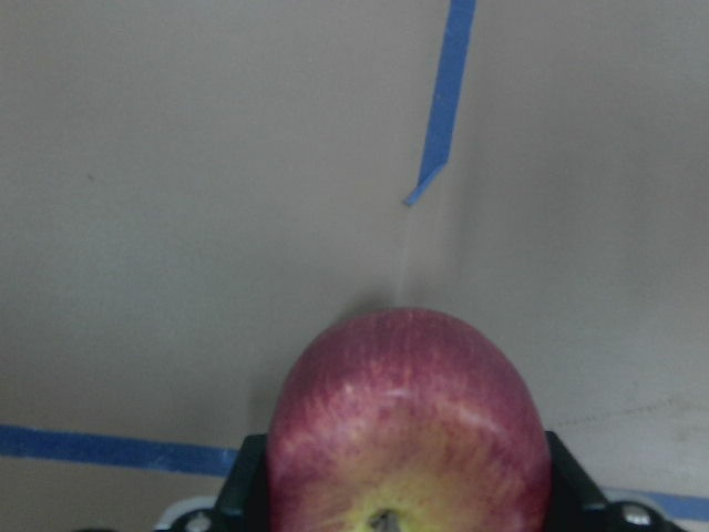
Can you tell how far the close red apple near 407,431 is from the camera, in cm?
13

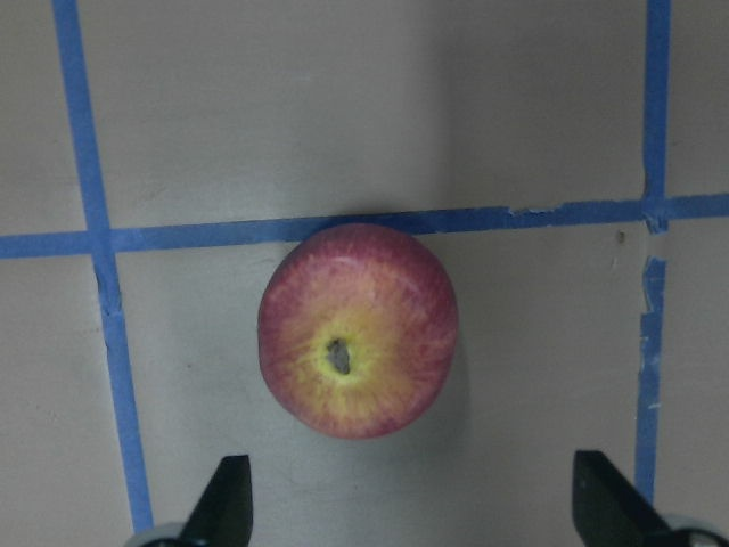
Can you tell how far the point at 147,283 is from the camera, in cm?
23

